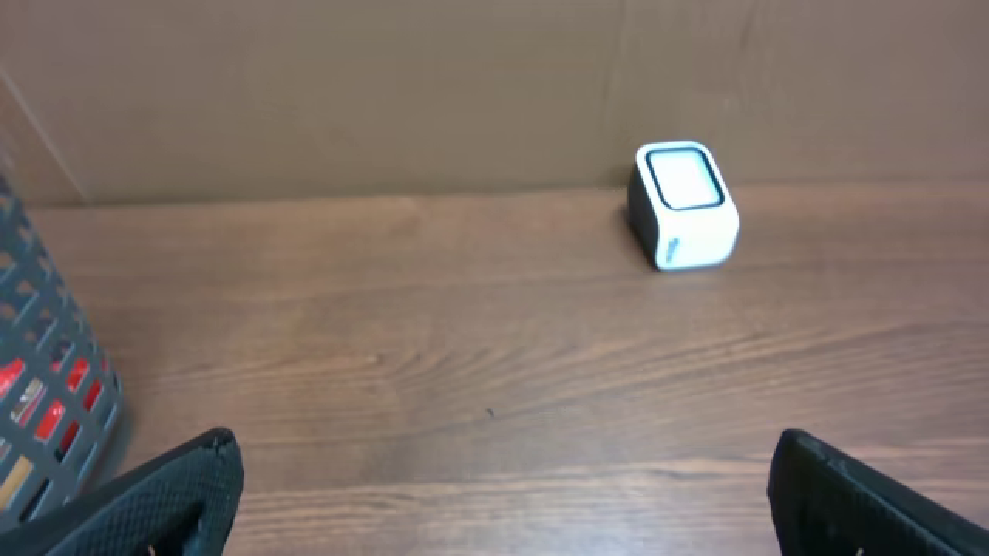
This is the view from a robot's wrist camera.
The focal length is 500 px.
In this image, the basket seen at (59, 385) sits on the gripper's left.
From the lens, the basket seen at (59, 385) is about 32 centimeters away.
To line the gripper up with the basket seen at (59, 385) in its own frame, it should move 28 centimeters to the left and 13 centimeters down.
